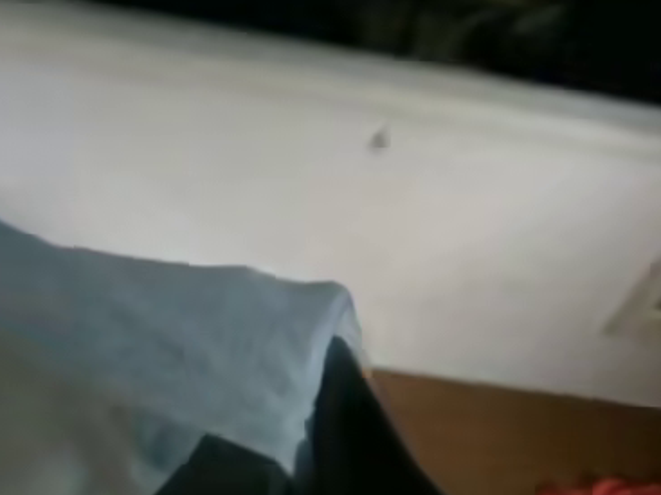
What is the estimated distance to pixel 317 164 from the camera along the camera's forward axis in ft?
1.96

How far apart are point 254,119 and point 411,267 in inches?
9.83

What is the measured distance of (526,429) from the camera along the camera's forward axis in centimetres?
75.8

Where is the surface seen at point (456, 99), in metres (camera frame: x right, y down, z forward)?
(0.117, -0.137, 0.558)

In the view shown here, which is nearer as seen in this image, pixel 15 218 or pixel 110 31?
pixel 110 31

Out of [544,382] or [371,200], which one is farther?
[544,382]

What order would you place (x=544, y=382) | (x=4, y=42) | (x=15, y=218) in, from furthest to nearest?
(x=544, y=382) → (x=15, y=218) → (x=4, y=42)

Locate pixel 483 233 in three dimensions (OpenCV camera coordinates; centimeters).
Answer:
(16.6, -1.5, 65.1)

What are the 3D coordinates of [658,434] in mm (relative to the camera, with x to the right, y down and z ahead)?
(438, 252, 793)

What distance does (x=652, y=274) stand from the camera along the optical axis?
2.232 feet

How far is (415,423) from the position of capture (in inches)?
28.77

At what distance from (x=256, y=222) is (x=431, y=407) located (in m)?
0.34

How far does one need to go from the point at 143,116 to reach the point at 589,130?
431mm

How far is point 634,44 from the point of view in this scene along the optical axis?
57.7 centimetres

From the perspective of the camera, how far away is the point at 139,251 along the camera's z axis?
667mm

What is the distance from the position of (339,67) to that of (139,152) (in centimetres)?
21.7

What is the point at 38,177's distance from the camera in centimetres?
60.5

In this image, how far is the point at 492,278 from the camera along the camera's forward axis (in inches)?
27.18

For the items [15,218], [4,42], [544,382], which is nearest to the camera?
[4,42]

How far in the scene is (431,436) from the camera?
0.72 metres

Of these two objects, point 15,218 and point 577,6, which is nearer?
point 577,6

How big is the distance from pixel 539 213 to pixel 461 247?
0.09m

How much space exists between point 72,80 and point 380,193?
0.32 meters
